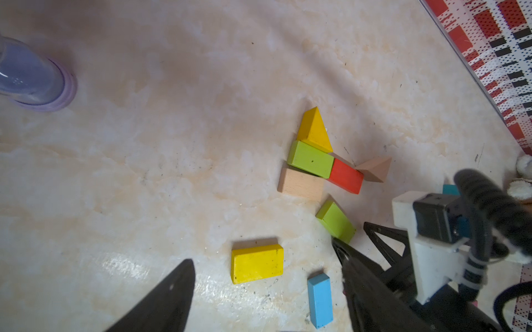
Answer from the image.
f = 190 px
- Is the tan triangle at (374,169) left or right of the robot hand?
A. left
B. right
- B. right
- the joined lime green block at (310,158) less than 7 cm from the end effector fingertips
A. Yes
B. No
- B. No
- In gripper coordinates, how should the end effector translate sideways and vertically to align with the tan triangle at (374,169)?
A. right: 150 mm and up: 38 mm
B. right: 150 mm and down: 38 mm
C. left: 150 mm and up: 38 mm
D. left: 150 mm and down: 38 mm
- B. right: 150 mm and down: 38 mm
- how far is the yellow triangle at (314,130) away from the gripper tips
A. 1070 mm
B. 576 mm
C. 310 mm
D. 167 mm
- D. 167 mm
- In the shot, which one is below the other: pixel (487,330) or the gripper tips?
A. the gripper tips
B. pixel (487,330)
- B. pixel (487,330)
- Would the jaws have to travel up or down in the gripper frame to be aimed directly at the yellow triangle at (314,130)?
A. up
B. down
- A. up
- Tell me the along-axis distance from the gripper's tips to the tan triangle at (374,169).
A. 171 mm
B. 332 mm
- A. 171 mm
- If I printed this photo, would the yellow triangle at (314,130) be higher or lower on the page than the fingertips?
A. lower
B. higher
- B. higher
